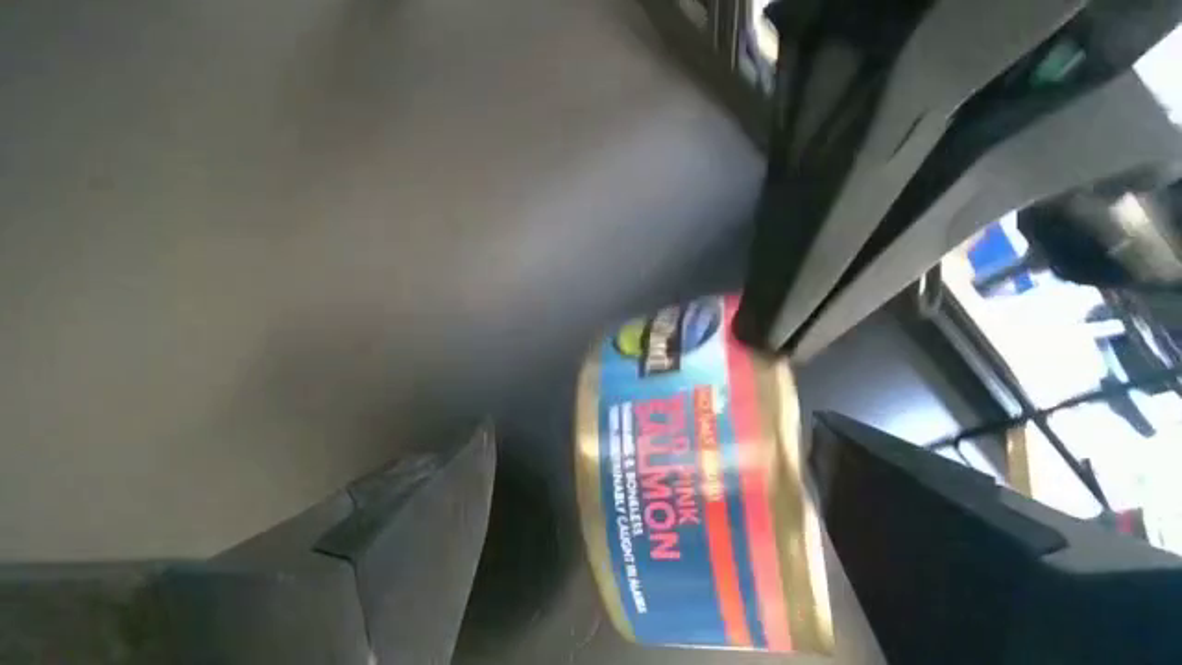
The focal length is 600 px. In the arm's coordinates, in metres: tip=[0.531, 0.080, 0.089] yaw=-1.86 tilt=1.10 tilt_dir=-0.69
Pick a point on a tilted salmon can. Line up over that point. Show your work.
Tilted salmon can: pixel (711, 484)
Spot straight below the gripper: (659, 438)
Error right in the image ~ 0.007 m
Error up in the image ~ -0.008 m
Image right, in the arm's axes = (cos(yaw), sin(yaw)) = (cos(-1.86), sin(-1.86)) = (-0.285, -0.958)
Image up, in the arm's axes = (-sin(yaw), cos(yaw)) = (0.958, -0.285)
Move = error right * image right + error up * image up = 0.007 * (-0.285, -0.958) + (-0.008) * (0.958, -0.285) = (-0.010, -0.004) m
New position = tip + move = (0.531, 0.080) + (-0.010, -0.004) = (0.521, 0.076) m
Distance to move = sqrt((-0.010)**2 + (-0.004)**2) = 0.011 m
Lined up to begin with (within 0.02 m)? 0.011 < 0.02, so yes
